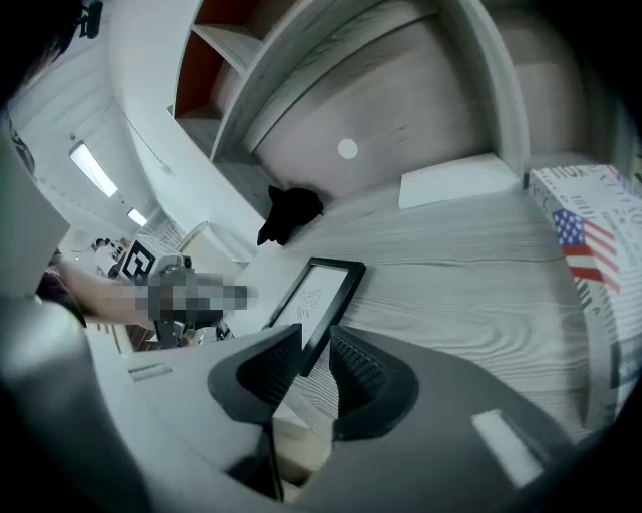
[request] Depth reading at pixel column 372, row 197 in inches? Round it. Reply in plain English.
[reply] Approximately 13 inches.
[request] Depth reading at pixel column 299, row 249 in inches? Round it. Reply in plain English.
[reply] Approximately 14 inches.
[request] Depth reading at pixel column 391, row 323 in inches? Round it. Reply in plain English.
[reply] Approximately 5 inches.
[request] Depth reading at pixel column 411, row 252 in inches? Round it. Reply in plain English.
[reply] Approximately 7 inches.
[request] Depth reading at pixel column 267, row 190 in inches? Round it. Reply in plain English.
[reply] Approximately 19 inches.
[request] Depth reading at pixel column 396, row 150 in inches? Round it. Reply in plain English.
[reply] Approximately 11 inches.
